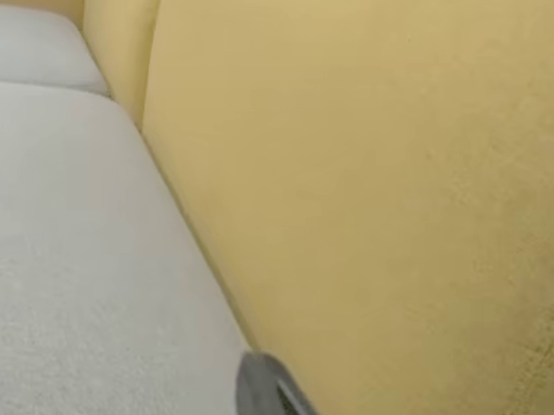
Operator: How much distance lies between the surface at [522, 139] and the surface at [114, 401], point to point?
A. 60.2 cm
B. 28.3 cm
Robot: B. 28.3 cm
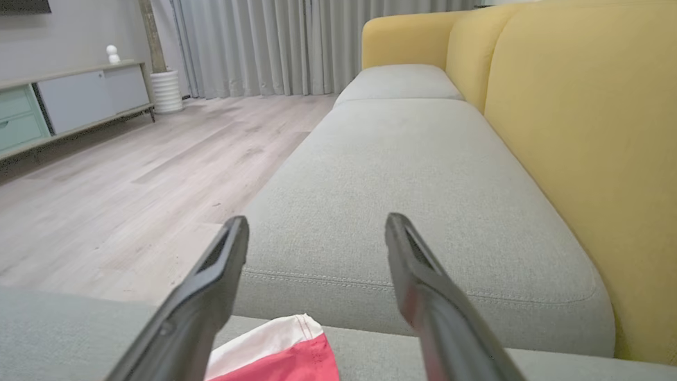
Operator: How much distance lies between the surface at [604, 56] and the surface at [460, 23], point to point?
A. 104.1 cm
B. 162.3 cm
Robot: B. 162.3 cm
